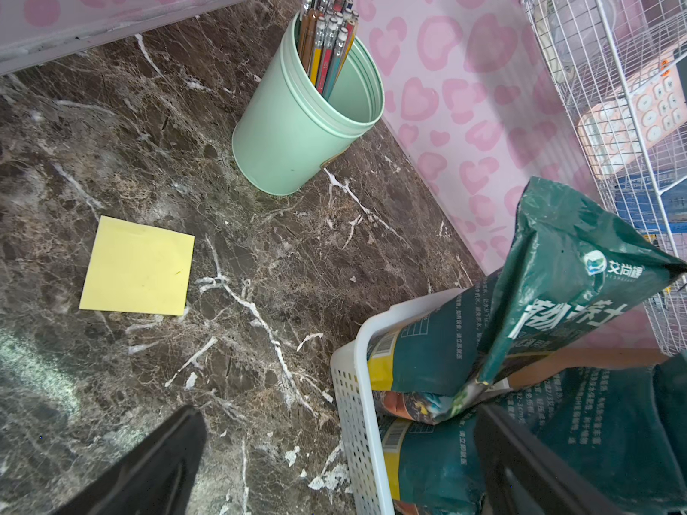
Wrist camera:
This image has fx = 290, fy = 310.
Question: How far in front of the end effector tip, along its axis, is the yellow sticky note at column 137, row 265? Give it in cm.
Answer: Looks like 17.3cm.

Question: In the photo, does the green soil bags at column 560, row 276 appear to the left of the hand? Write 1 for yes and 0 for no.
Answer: 0

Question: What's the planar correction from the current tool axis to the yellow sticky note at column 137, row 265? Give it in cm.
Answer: Move the gripper 18.6cm to the left and 3.9cm down.

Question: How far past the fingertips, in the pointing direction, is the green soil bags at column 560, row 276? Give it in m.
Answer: Looks like 0.099m.

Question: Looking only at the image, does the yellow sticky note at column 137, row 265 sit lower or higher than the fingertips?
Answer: The yellow sticky note at column 137, row 265 is higher in the image.

